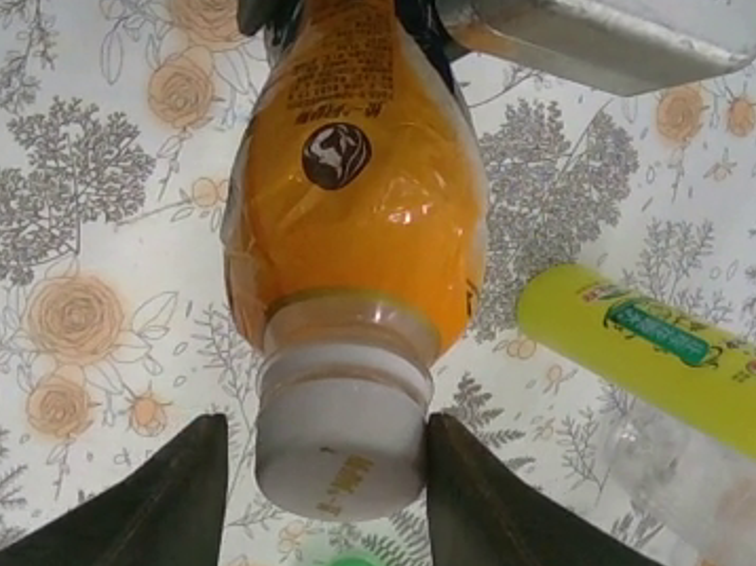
**Question:** Pulled directly away from the camera, would the slim yellow bottle at (710, 372) lead the way ahead of the white cap at (336, 434)?
**Answer:** yes

**Question:** Which direction, right or left in the image, do you nudge the slim yellow bottle at (710, 372) to move it nearer the orange bottle at (351, 201)?
**Answer:** left

**Question:** To set a cup down right next to the slim yellow bottle at (710, 372), which side of the image should it go on, left or right?
**Answer:** right

**Question:** In 'the white cap at (336, 434) is ___ the camera than the slim yellow bottle at (710, 372)', which phrase, closer to or farther from, would make the sentence right?
**Answer:** closer to

